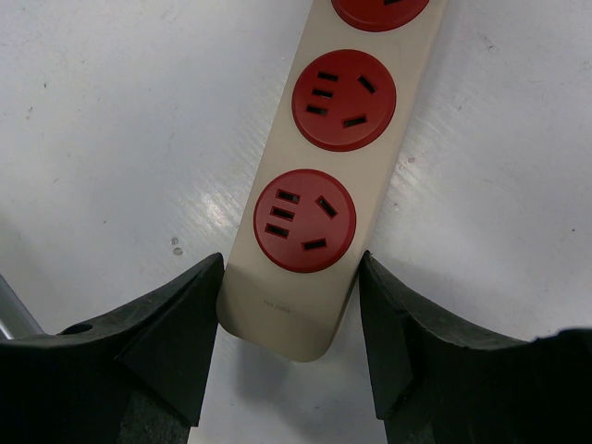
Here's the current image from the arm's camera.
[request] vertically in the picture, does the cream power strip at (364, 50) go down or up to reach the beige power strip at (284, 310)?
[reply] Down
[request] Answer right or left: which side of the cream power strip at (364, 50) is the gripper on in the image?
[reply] Left
